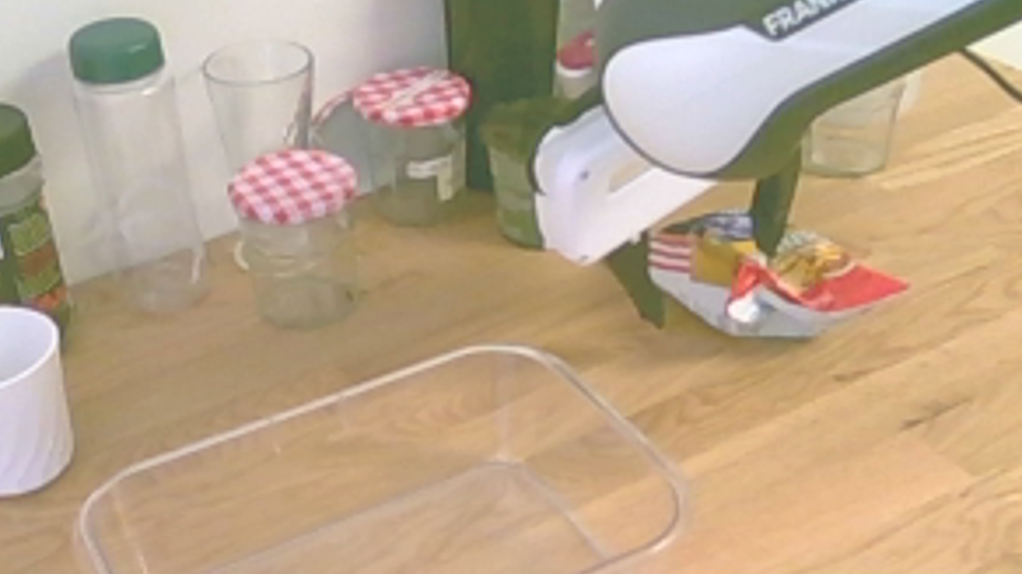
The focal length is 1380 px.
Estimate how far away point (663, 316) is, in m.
0.823
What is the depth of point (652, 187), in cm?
73.5
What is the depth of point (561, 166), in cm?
70.3
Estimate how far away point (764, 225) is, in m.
0.835
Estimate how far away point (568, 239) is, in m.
0.728
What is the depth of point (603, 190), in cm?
71.7
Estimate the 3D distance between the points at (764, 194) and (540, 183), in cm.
17.5
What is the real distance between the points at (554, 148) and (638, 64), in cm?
16.1
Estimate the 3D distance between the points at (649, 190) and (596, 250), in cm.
4.2
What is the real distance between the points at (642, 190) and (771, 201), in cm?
11.9
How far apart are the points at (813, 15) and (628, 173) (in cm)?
24.7
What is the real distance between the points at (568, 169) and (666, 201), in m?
0.076
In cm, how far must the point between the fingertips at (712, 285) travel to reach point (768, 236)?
4.4
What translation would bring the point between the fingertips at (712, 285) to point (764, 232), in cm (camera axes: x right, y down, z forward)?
3.0, -3.1, -0.8
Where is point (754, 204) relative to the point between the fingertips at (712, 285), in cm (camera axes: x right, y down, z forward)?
2.2, -4.8, -1.6
